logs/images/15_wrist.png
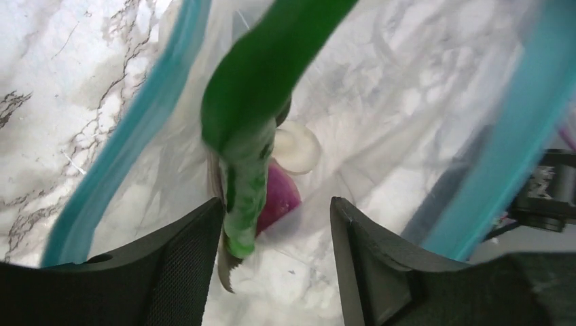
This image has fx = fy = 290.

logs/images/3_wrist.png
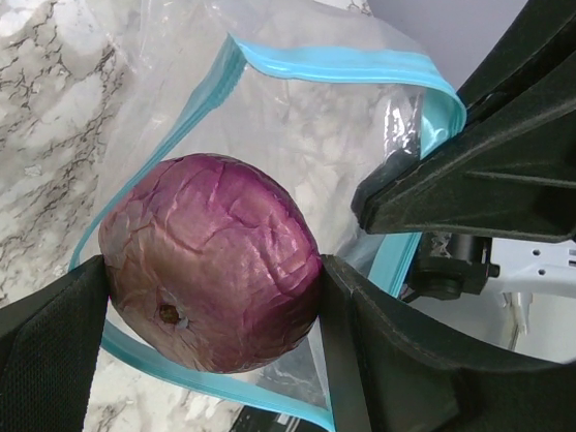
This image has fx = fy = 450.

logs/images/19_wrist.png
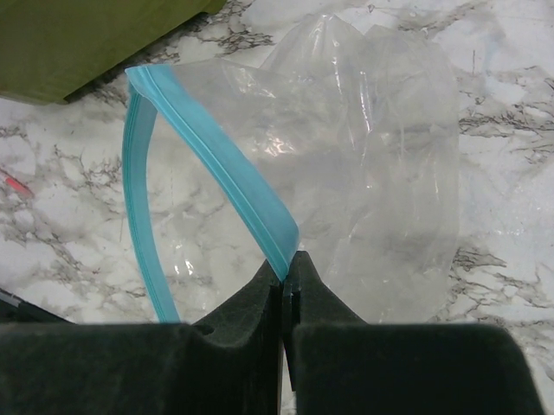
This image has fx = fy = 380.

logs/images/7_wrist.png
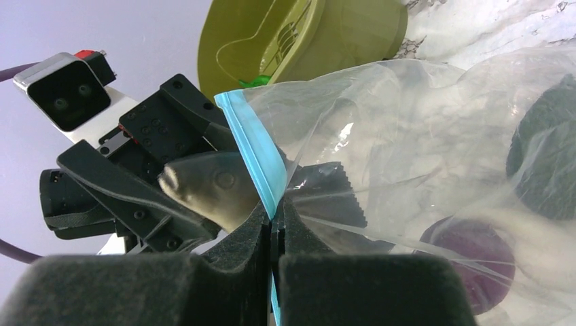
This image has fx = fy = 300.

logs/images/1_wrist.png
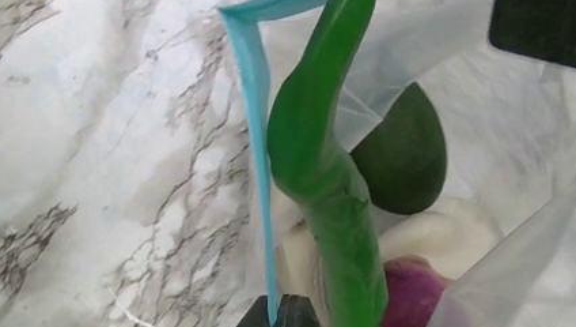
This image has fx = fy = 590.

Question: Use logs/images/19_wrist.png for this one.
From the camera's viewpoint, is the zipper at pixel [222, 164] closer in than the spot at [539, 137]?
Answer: yes

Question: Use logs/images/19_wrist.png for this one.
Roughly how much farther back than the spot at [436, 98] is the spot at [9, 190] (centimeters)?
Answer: 24.7

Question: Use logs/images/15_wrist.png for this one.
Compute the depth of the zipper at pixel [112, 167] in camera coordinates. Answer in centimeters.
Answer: 25.3

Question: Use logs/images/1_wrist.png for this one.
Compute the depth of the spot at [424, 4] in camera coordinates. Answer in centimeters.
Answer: 40.1

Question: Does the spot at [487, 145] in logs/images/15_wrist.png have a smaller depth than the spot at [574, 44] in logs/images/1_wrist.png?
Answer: no

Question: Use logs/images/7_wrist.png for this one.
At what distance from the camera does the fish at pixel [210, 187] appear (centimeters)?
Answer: 17.5

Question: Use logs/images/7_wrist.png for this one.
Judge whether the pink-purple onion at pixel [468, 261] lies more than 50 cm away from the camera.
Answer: no

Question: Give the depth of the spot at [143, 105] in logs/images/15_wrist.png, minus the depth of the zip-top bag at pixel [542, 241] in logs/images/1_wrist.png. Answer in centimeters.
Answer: -10.9

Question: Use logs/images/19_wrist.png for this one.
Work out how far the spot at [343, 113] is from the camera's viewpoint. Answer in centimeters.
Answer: 36.3

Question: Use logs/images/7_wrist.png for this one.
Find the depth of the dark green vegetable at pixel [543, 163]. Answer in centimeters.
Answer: 26.0

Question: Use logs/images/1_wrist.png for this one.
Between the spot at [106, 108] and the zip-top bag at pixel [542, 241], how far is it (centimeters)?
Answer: 28.4

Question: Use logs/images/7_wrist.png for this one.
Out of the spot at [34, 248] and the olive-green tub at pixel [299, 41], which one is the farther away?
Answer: spot at [34, 248]

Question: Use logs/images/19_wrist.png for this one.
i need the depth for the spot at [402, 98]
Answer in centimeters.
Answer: 33.9

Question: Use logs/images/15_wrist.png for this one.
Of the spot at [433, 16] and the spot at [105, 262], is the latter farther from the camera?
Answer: no

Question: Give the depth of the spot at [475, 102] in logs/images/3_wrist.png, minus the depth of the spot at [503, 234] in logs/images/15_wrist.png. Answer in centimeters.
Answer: -30.0

